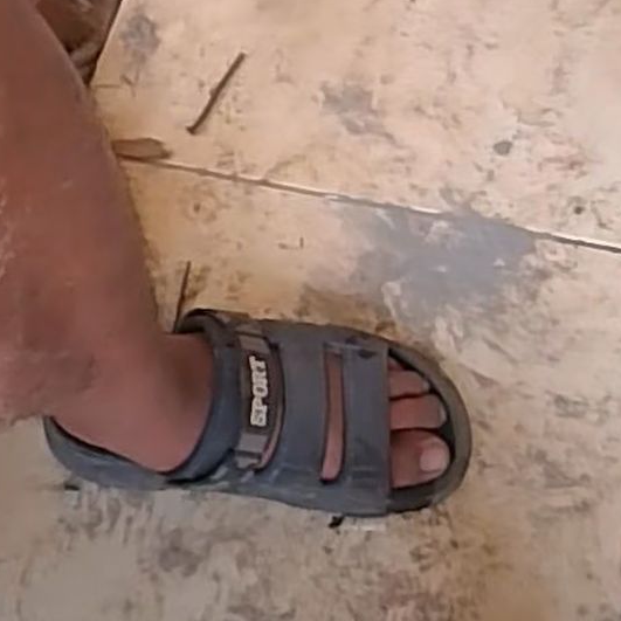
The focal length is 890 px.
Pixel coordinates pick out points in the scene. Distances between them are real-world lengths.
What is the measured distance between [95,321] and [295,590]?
0.946ft

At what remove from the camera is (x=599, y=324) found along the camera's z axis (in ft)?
1.919

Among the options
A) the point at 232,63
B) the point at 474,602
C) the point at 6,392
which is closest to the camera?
the point at 6,392

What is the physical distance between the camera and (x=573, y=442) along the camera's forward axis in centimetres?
56.1

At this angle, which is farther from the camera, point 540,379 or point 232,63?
point 232,63

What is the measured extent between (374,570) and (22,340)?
1.115 ft

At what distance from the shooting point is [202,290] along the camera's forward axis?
2.059 ft

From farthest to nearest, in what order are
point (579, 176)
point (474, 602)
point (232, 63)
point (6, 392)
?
1. point (232, 63)
2. point (579, 176)
3. point (474, 602)
4. point (6, 392)

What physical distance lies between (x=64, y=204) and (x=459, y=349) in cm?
38.5

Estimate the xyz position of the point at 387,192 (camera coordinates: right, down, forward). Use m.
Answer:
(0.057, -0.085, 0.635)

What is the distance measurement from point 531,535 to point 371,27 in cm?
39.4

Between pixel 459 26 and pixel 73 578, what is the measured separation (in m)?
0.478

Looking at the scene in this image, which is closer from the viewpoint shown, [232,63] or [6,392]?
[6,392]

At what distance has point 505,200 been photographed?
62.3cm

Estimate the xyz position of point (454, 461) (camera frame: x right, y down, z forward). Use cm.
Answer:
(8.9, 9.2, 53.9)

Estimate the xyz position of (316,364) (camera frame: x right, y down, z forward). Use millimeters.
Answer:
(5, 32, 531)

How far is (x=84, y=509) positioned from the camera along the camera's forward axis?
583 mm

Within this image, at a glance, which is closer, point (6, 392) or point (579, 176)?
point (6, 392)

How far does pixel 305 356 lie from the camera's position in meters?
0.533

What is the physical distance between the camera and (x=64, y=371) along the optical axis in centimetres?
33.1

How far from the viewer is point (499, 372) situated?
1.911 feet

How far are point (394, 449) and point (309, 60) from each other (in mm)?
314

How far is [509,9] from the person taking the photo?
675mm
